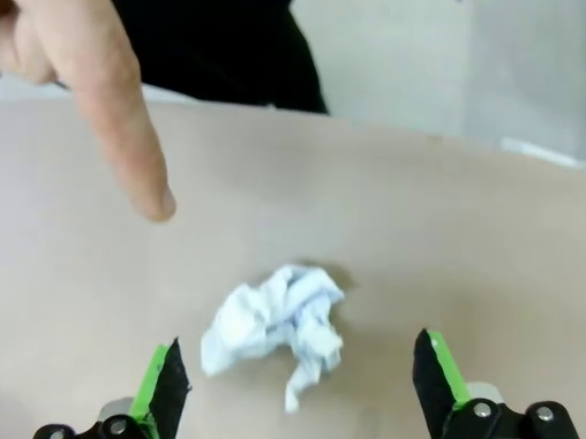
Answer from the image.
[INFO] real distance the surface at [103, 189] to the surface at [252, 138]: 0.09 metres.
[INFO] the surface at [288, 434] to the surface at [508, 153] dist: 0.18 metres.
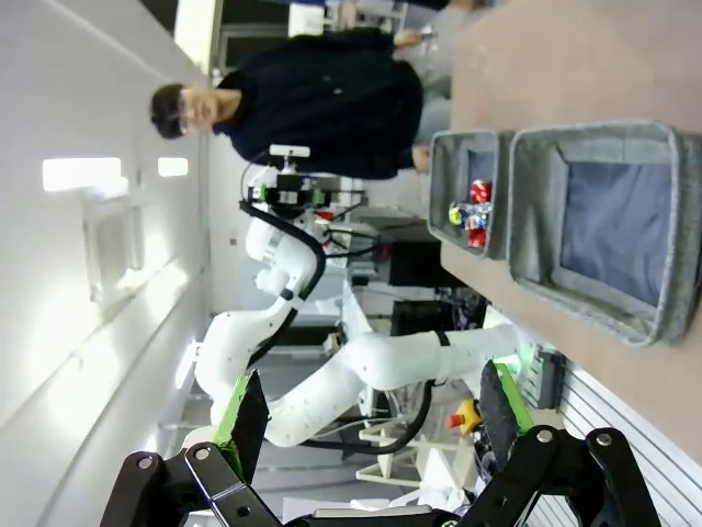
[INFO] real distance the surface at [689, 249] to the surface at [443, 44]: 3.43 metres.
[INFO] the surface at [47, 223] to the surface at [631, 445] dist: 2.53 metres.
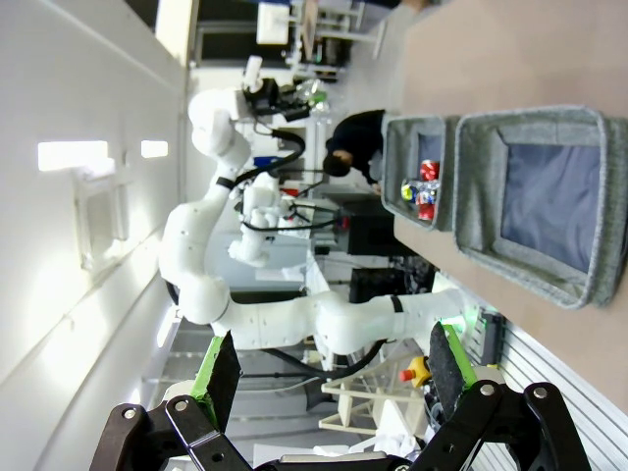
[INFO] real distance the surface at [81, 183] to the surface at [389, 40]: 3.11 metres.
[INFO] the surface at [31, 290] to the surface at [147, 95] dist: 2.86 metres.
